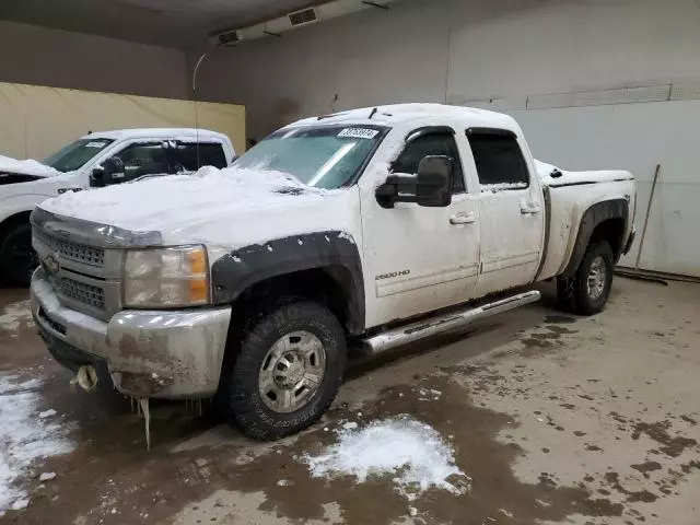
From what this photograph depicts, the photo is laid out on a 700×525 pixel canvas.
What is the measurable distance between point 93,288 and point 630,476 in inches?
116

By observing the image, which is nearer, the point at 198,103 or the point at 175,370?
the point at 175,370

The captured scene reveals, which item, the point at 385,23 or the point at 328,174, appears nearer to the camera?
the point at 328,174

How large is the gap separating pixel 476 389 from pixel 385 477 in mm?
1328

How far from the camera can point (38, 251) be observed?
3279mm

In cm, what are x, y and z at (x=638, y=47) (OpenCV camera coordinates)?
(411, -306, 777)

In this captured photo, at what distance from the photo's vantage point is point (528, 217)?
4.43 m

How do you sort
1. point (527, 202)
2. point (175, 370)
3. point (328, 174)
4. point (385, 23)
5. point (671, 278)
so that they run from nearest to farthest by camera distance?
point (175, 370) < point (328, 174) < point (527, 202) < point (671, 278) < point (385, 23)

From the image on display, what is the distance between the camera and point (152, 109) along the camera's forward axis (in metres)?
11.0

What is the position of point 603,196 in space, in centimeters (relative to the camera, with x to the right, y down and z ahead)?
(245, -64, 528)

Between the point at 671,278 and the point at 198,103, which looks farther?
the point at 198,103

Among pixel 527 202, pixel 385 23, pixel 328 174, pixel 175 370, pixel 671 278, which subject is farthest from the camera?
pixel 385 23

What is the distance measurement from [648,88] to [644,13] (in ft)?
3.38

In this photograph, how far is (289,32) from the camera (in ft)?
44.1

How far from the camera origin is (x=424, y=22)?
10516 millimetres

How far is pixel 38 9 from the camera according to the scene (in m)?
12.6

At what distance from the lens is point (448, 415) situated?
3.50m

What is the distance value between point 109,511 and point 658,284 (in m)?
7.23

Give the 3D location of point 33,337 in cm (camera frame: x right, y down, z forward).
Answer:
(-280, 66, 483)

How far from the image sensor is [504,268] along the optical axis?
4301mm

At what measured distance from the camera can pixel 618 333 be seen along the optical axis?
5223 mm

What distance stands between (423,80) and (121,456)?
9323mm

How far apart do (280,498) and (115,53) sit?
16077 millimetres
